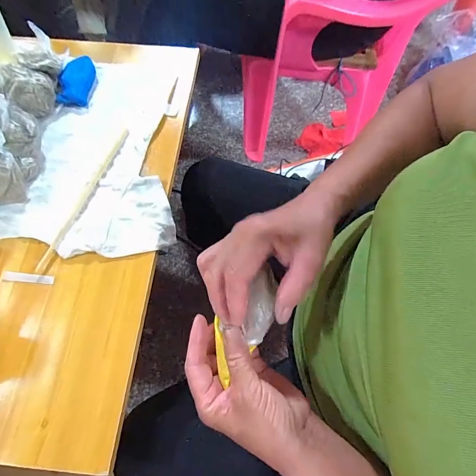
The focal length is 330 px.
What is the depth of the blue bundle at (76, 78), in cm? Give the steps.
Edges: (81, 56), (81, 107)
Physical size ≈ 8.0 cm
Size in the image = 107 − 56 = 51 px
Distance = focal length × physical size ÷ size in the image = 330 × 8.0 ÷ 51 = 51.8 cm
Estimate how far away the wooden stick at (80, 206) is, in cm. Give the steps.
Edges: (123, 128), (36, 273)
Physical size ≈ 22.3 cm
Size in the image = √((123 − 36)² + (273 − 128)²) = 169 px
Distance = focal length × physical size ÷ size in the image = 330 × 22.3 ÷ 169 = 43.5 cm
